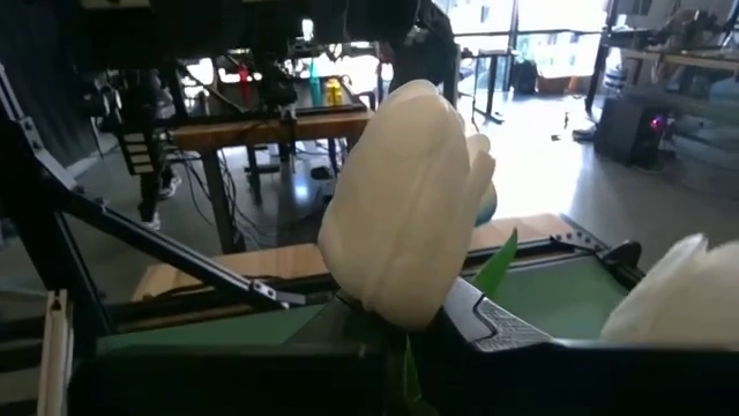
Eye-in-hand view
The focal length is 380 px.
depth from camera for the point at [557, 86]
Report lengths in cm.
444.2 centimetres

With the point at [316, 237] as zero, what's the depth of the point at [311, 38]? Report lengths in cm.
-162.6 centimetres

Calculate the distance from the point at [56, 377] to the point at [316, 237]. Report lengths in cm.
145.0 centimetres

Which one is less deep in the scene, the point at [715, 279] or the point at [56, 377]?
The point at [715, 279]

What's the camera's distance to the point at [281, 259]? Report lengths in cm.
64.2 centimetres

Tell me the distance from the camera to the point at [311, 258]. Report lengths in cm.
63.9 centimetres

